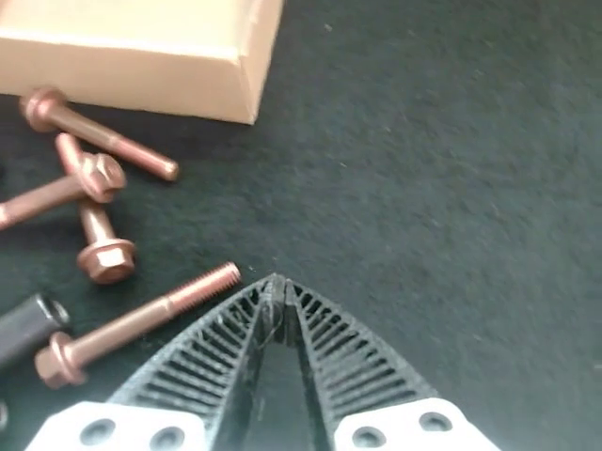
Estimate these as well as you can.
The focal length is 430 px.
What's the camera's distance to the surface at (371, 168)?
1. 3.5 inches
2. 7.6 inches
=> 2
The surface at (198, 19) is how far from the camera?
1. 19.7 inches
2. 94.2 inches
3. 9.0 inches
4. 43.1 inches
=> 3
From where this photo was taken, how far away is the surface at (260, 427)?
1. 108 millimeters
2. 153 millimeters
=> 2
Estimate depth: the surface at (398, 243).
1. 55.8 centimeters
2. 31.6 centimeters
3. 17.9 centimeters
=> 3
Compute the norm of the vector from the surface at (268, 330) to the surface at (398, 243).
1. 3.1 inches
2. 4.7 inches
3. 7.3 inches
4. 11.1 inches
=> 1
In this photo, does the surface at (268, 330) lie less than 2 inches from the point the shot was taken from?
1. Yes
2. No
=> 2
